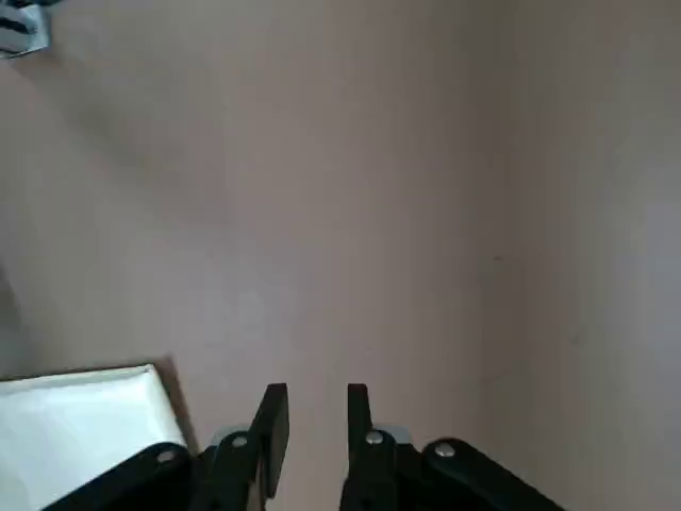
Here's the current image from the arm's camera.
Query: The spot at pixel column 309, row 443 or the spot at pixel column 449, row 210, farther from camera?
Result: The spot at pixel column 309, row 443, it's more distant.
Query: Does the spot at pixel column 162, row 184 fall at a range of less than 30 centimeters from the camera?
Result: no
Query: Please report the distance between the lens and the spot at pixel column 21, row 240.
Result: Looks like 48.4 centimeters.
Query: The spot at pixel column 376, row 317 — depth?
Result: It's roughly 39.9 centimeters from the lens.
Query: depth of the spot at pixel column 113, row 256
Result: The depth is 45.6 centimeters.
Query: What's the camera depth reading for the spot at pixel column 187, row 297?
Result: I'd estimate 44.5 centimeters.
